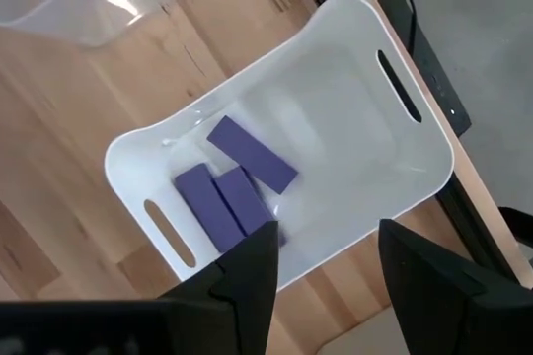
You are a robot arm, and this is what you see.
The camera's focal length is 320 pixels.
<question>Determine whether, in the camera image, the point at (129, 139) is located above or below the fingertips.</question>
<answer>above</answer>
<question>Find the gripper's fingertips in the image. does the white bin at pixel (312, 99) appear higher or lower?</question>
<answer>higher</answer>
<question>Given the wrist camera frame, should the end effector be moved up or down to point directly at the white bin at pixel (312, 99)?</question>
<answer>up</answer>
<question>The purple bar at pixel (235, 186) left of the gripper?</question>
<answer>yes</answer>
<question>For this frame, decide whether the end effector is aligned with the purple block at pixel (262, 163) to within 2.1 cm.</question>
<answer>no</answer>
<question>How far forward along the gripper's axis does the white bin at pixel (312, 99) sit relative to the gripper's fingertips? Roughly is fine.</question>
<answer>18 cm</answer>
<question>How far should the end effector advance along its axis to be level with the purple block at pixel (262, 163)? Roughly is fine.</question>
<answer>15 cm</answer>
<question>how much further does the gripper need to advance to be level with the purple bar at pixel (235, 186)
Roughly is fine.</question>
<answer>15 cm</answer>
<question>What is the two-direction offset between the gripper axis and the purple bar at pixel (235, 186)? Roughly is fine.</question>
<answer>7 cm to the left, then 4 cm down</answer>
